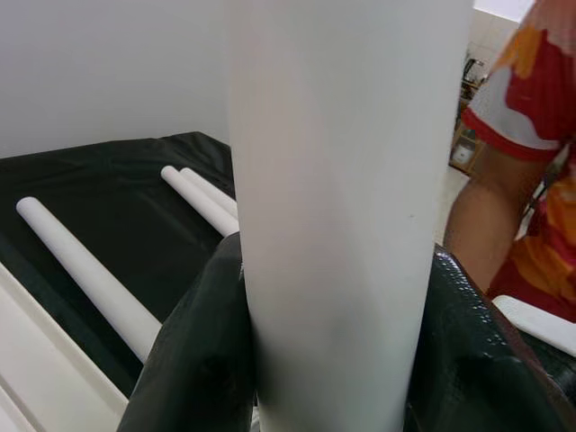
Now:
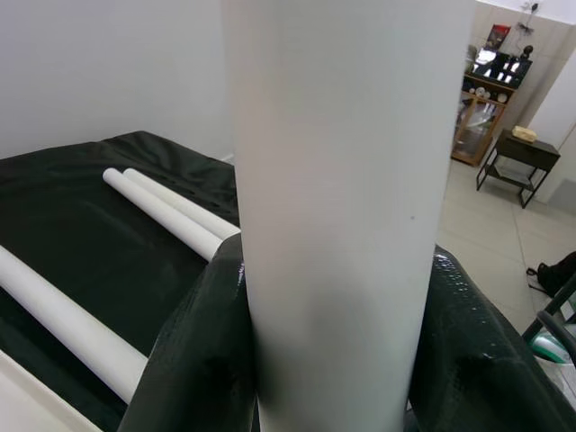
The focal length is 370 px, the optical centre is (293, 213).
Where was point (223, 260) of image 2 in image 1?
on the gripper
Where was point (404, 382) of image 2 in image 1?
on the gripper
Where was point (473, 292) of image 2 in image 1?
on the gripper
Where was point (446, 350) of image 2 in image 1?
on the gripper
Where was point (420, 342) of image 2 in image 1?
on the gripper
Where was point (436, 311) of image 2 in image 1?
on the gripper
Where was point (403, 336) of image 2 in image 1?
on the gripper
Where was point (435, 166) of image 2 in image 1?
on the gripper
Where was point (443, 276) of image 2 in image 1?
on the gripper
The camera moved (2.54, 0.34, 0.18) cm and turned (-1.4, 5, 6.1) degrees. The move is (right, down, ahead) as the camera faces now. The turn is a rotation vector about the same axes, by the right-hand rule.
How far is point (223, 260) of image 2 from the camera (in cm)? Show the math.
Match in image 1: it moves with the camera, so can't triangulate
Estimated depth ≈ 7.1 cm
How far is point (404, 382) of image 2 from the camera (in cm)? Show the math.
Match in image 1: it moves with the camera, so can't triangulate
Estimated depth ≈ 6.6 cm
